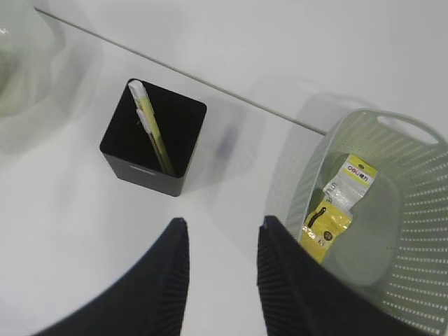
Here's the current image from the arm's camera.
<question>Report the distance the black pen holder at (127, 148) lies ahead of the fingertips along the gripper's heading. (Unit: m) No need to be exact.</question>
<answer>Approximately 0.20 metres.</answer>
<question>What's the left-right separation from the fingertips to the black pen holder (m)? No need to be exact.</question>
<answer>0.09 metres to the left to line up with the black pen holder.</answer>
